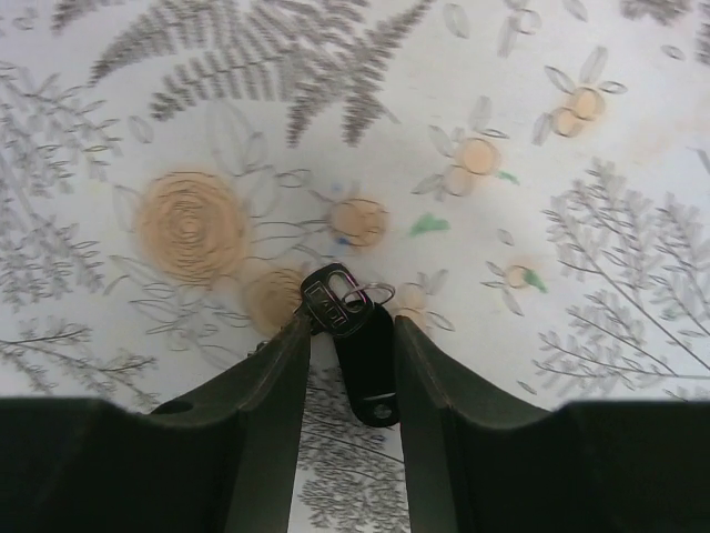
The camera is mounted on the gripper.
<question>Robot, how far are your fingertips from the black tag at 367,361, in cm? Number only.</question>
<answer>1.6</answer>
